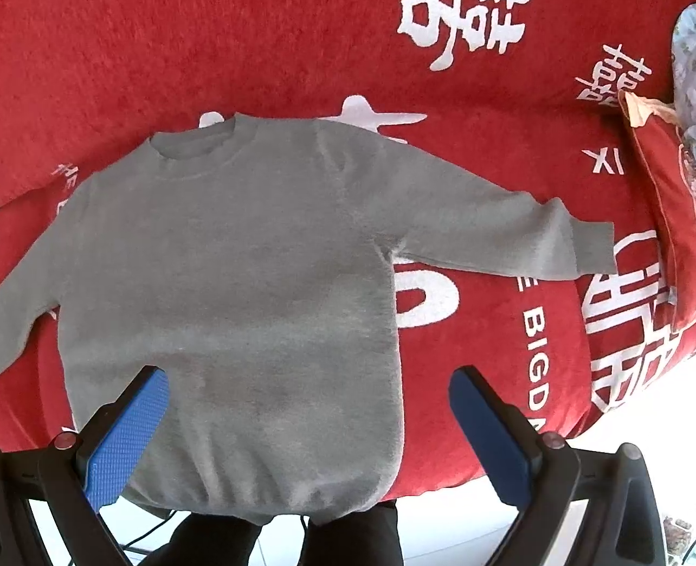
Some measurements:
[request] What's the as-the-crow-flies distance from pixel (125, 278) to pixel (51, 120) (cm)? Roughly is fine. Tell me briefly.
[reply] About 24 cm apart.
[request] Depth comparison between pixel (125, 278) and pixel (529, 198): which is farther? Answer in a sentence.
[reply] The farther one is pixel (529, 198).
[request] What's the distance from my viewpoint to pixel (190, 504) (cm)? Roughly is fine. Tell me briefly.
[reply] 26 cm from the camera.
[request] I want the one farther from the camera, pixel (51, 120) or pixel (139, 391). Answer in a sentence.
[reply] The more distant is pixel (51, 120).
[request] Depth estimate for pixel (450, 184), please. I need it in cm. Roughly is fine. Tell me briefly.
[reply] Estimated at 35 cm.
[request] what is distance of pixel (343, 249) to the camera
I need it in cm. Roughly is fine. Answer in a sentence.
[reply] The camera is 31 cm from pixel (343, 249).
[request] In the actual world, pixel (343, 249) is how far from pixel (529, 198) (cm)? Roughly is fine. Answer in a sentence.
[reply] I get 25 cm.
